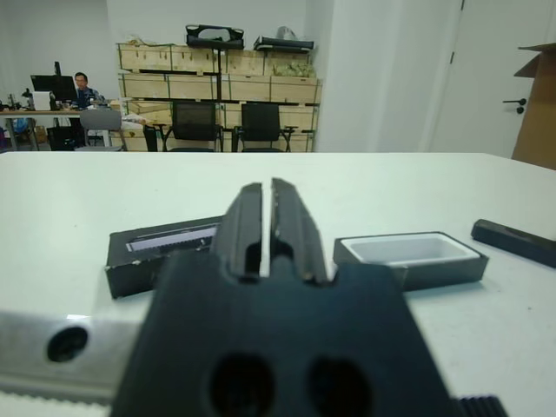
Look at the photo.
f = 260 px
From where the picture was taken, pixel [89, 33] is about 243.2cm away.
Of pixel [166, 243] and pixel [231, 86], the lower depth value goes to pixel [166, 243].
As the crow flies, pixel [334, 201] to pixel [89, 33] is 322.3cm.
The range from the camera to pixel [334, 201] is 38.1cm.
Pixel [463, 35] sits 152.7cm from the camera.
